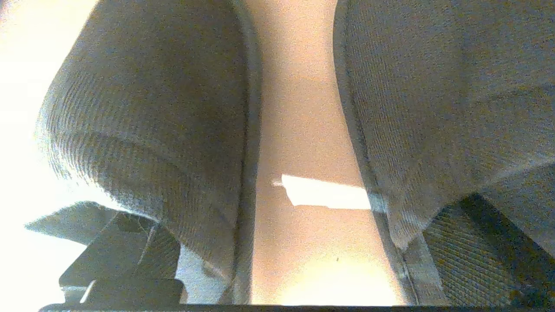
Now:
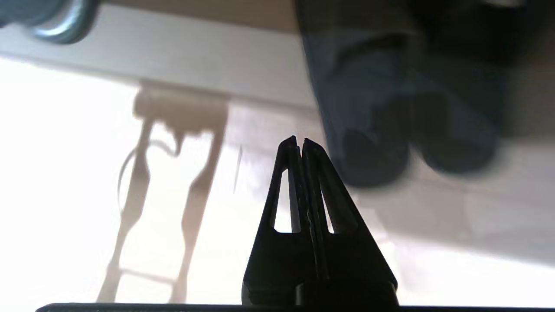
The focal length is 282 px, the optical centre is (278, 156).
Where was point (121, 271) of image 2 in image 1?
out of view
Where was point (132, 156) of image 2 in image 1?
out of view
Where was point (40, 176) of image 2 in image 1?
out of view
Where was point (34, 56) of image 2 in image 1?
out of view
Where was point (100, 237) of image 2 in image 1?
out of view
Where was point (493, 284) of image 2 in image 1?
out of view
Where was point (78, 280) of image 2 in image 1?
out of view
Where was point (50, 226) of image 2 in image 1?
out of view
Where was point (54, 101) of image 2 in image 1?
out of view
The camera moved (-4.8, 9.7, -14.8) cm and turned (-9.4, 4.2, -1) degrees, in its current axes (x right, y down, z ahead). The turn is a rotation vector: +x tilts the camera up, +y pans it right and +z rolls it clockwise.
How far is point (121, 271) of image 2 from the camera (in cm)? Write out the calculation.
Match in image 1: out of view, so can't triangulate
Estimated depth ≈ 38.9 cm
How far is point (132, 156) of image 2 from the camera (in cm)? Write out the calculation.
Match in image 1: out of view, so can't triangulate
Estimated depth ≈ 38.7 cm
